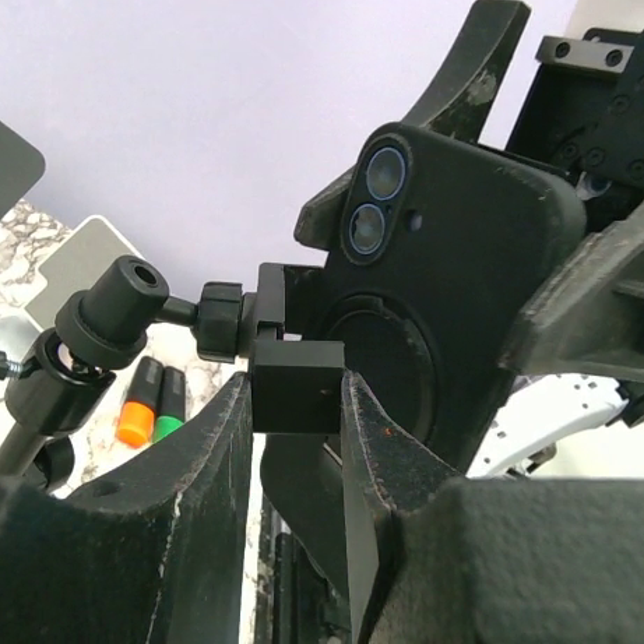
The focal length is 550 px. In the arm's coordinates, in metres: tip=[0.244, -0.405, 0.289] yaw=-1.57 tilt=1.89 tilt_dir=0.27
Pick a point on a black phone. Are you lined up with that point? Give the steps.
Black phone: pixel (453, 231)
Spot straight below the gripper: (298, 384)
Gap right in the picture ≈ 0.008 m
Gap up in the picture ≈ 0.015 m
Picture right, in the arm's axes = (cos(yaw), sin(yaw)) = (cos(-1.57), sin(-1.57)) = (0.001, -1.000)
Picture up, in the arm's axes = (-sin(yaw), cos(yaw)) = (1.000, 0.001)
Move = gap right · picture right + gap up · picture up = 0.008 · (0.001, -1.000) + 0.015 · (1.000, 0.001) = (0.015, -0.008) m
New position = tip + move = (0.244, -0.405) + (0.015, -0.008) = (0.259, -0.413) m
Distance to move = √(0.015² + (-0.008)²) = 0.017 m
Lined up (within 0.02 m)? 0.017 < 0.02, so yes
